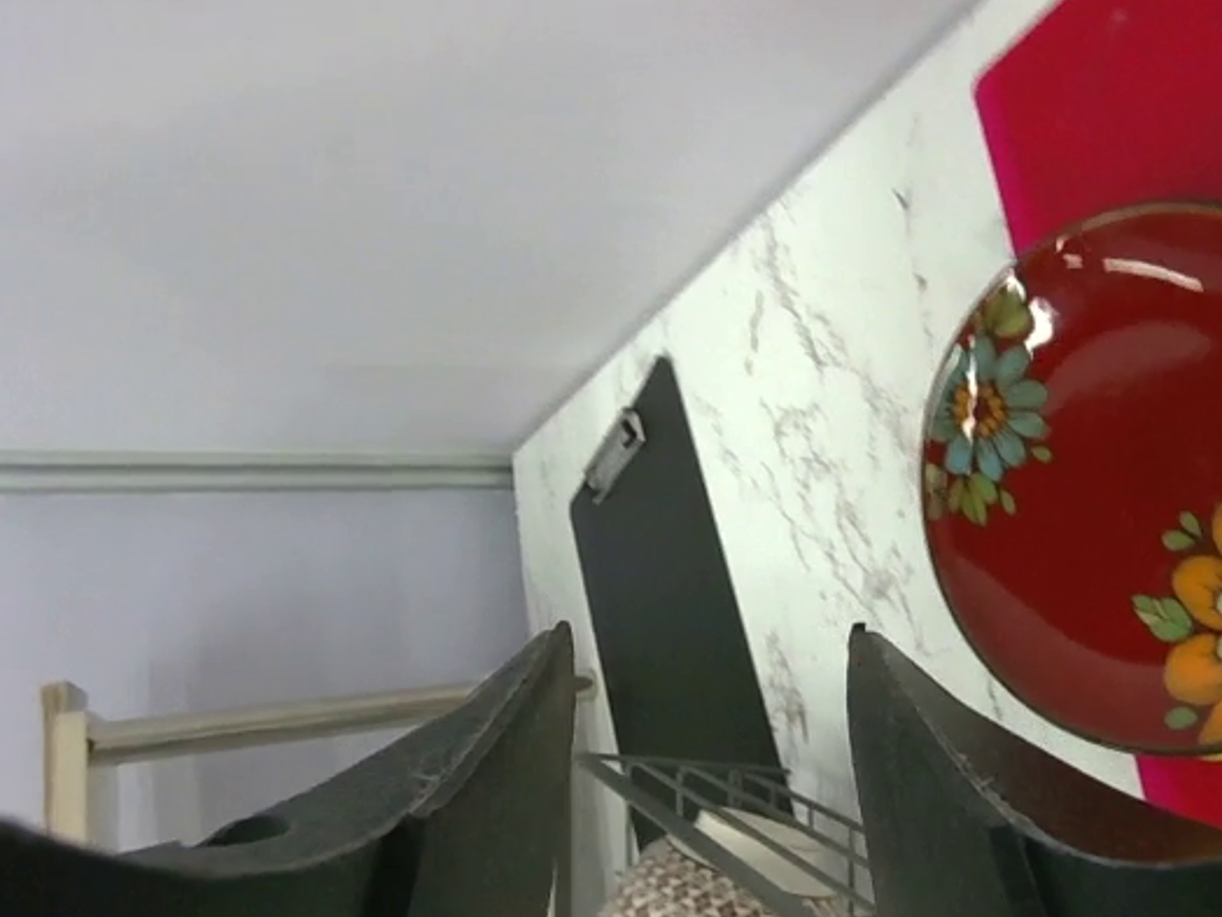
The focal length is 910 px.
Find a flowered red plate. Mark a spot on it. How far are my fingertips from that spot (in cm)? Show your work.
Where the fingertips would meet: at (711, 650), depth: about 14.9 cm
Flowered red plate: at (1185, 463), depth: about 26.7 cm
Forward = object depth - fingertip depth = 26.7 - 14.9 = 11.8 cm
Right of the fingertips: about 13.8 cm
Down from the fingertips: about -3.8 cm
Straight-line distance = sqrt(forward^2 + right^2 + down^2) = sqrt(11.8^2 + 13.8^2 + (-3.8)^2) = 18.6 cm
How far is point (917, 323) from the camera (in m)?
0.384
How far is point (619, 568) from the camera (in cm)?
66.8
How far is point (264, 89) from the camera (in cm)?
34.9
